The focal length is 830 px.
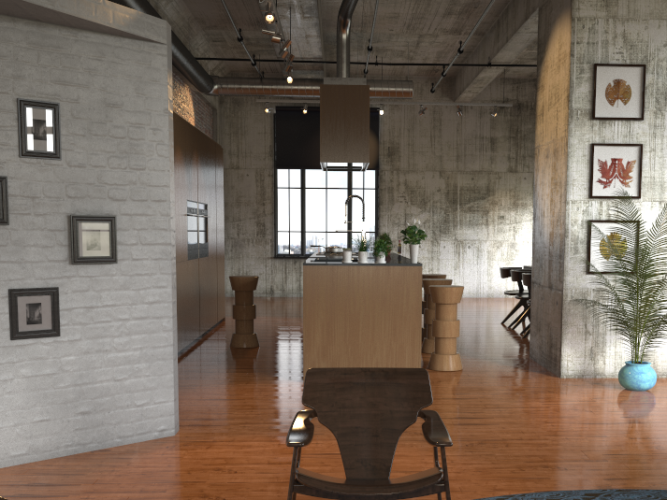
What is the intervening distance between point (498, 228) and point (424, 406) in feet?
51.9

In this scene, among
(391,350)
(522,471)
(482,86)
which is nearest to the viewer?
(522,471)

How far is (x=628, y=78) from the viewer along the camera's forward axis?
28.9ft

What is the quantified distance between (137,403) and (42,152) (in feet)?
6.27

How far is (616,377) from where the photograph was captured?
8.89 meters

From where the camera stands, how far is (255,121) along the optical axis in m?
20.0

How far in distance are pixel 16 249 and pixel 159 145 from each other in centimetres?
131

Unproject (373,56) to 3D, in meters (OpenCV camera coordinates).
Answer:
(0.86, -4.07, 17.88)

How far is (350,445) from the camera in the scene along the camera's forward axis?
4.56m

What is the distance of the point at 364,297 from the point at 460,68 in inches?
452

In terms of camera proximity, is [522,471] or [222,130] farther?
[222,130]

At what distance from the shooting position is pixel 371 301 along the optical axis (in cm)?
867

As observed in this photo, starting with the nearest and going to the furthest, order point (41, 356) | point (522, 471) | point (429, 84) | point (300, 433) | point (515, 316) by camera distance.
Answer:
1. point (300, 433)
2. point (522, 471)
3. point (41, 356)
4. point (515, 316)
5. point (429, 84)

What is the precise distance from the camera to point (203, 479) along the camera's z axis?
5266 millimetres

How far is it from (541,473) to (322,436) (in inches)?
70.5

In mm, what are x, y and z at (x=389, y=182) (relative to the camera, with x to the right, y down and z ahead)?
(1351, -1603, 19999)

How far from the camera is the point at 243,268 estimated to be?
65.8 ft

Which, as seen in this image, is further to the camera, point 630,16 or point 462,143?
point 462,143

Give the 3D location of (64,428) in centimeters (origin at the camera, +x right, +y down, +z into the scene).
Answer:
(-189, 125, 586)

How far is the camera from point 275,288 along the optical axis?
65.9 ft

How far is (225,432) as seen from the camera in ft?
21.4

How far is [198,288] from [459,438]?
6471 mm

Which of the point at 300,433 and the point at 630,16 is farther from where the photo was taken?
the point at 630,16
